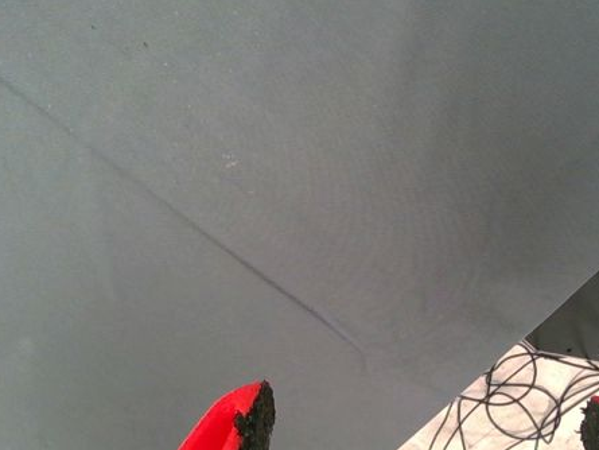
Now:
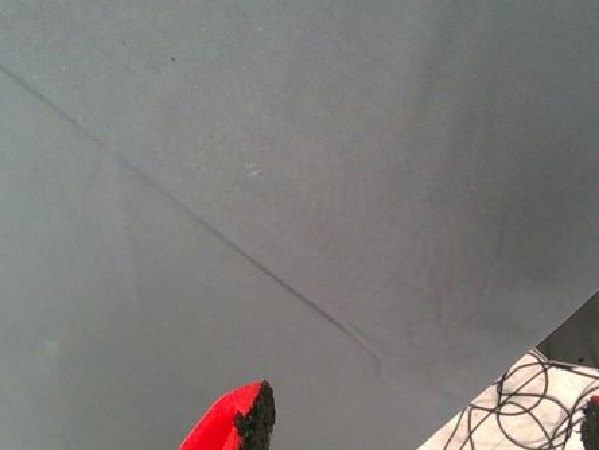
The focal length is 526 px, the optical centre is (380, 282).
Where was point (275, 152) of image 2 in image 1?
[254, 142]
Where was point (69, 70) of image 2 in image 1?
[36, 56]
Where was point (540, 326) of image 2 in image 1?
[527, 319]
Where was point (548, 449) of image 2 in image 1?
[537, 438]
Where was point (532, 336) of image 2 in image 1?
[520, 328]
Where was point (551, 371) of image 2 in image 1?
[539, 361]
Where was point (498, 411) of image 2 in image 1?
[487, 401]
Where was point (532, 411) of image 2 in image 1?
[521, 401]
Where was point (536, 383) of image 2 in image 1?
[525, 373]
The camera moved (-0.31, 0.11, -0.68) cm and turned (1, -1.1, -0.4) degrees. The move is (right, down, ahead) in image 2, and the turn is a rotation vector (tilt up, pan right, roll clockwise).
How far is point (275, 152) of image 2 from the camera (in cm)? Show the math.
Same point in image 1: (254, 142)
Lens distortion: small
Corrected for the turn = (254, 142) rotated by (-1, 1.1, 0.4) degrees = (266, 152)
Disparity in x = 266 - 275 = -9 px, too small to triangulate
Depth ≈ 27.2 cm
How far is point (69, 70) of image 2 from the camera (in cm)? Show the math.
Same point in image 1: (36, 56)
Lens distortion: small
Corrected for the turn = (36, 56) rotated by (-1, 1.1, 0.4) degrees = (54, 67)
Disparity in x = 54 - 69 = -15 px
Pixels from centre = 54 - 380 = -326 px
Depth = (focal length · move right - pixels from centre · move ahead) / disparity = (526 · (-0.31) - (-326) · (-0.68)) / (-15) = (-163.06 - 221.68) / (-15) = -384.74 / (-15) = 25.6 cm
